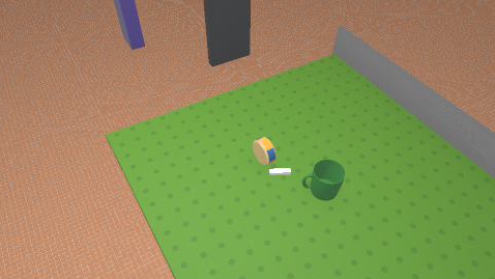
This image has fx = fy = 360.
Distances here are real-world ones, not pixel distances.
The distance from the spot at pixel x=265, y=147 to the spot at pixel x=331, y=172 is 210mm.
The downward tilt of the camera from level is 45 deg.
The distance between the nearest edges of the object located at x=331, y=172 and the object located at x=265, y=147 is 115mm.
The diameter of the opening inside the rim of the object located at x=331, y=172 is 86mm.
